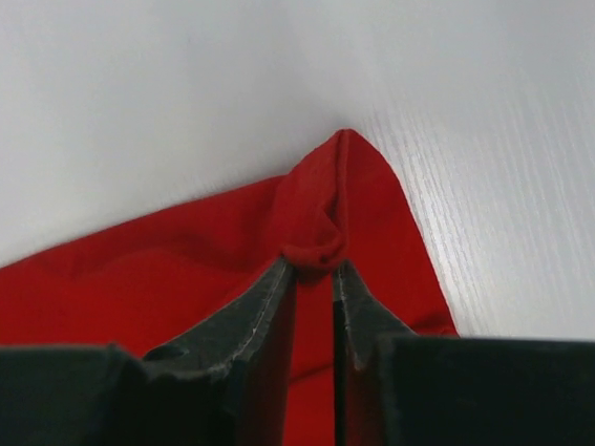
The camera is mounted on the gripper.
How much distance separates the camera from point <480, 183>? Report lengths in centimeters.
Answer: 22.0
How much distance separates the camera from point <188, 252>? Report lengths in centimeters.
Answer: 23.7
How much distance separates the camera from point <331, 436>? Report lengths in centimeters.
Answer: 24.3
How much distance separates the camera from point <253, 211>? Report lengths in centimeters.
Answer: 22.8
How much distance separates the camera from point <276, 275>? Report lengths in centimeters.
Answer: 12.4
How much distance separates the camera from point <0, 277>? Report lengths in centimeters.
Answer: 25.2
